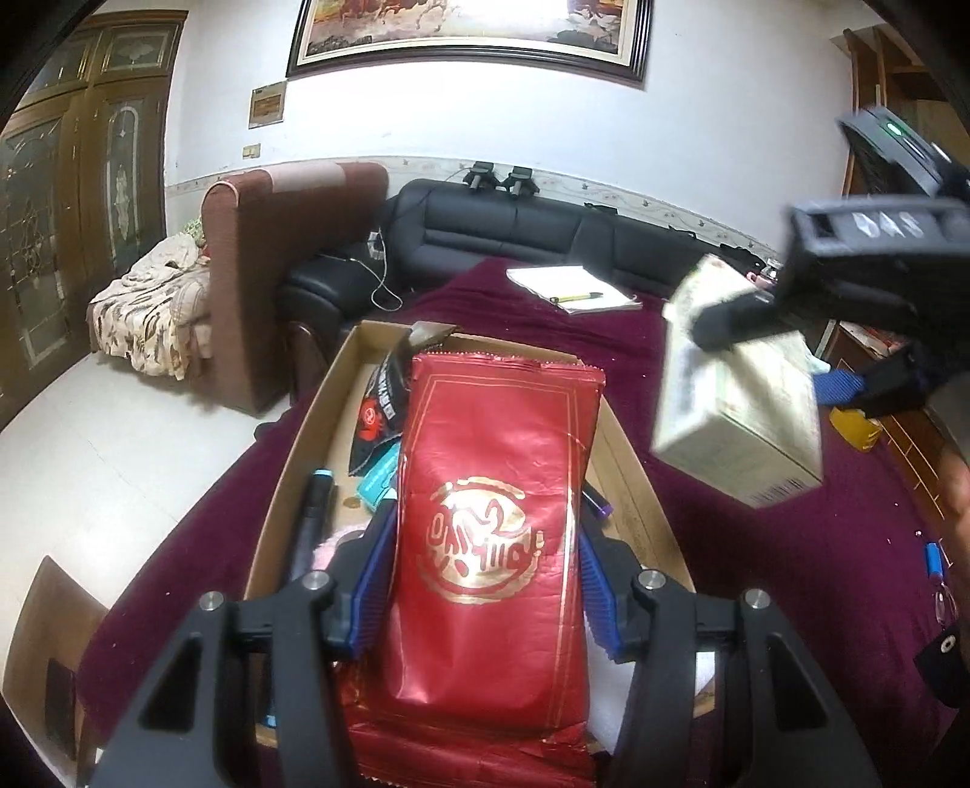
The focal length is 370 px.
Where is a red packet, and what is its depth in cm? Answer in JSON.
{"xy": [473, 690], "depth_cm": 7.8}
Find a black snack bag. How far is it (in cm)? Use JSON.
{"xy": [382, 417], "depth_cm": 21.6}
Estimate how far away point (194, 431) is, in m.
1.194
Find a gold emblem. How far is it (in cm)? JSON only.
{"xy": [479, 556], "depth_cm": 9.9}
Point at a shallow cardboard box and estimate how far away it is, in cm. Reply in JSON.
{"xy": [638, 520], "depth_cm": 21.1}
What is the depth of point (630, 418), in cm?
33.7
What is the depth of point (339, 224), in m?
1.337
